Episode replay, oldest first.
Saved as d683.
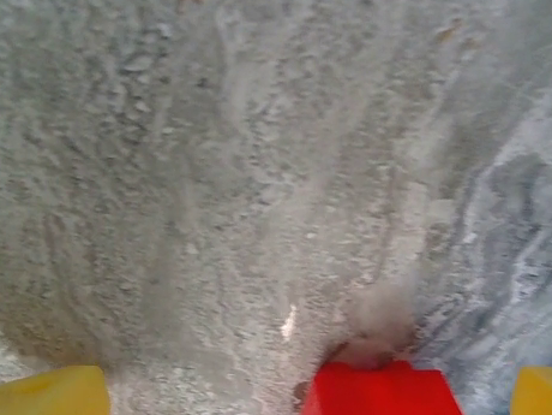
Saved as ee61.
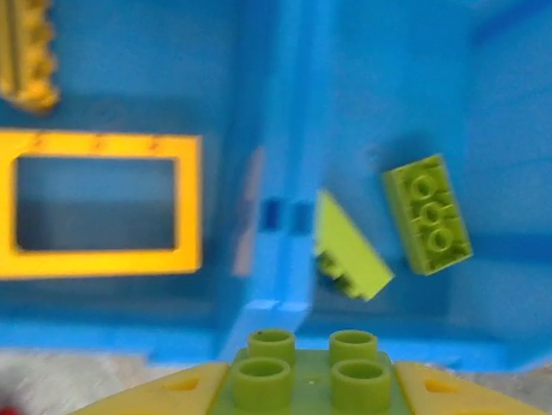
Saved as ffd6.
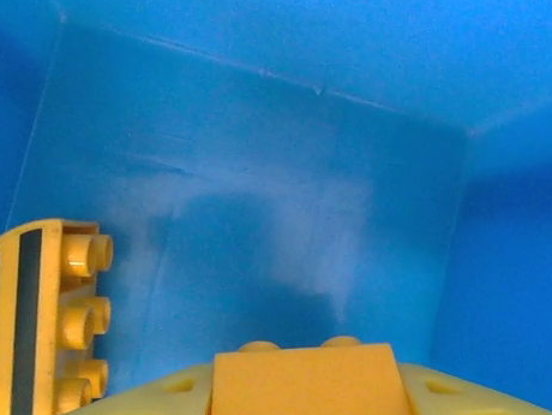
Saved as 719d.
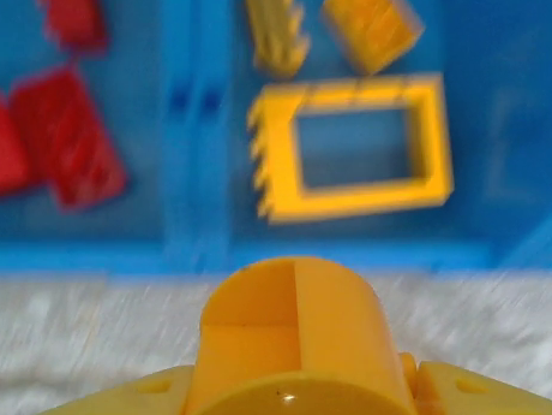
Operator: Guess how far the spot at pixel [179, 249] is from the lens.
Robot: Depth: 7.7 inches.
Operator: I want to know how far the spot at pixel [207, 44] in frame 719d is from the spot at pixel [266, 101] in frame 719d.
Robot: My estimate is 2.6 inches.
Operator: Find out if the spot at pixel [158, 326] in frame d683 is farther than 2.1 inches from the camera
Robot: Yes.
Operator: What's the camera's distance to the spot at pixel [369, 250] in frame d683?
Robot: Looks like 3.5 inches.
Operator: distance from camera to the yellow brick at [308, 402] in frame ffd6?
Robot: Depth: 2.9 inches.
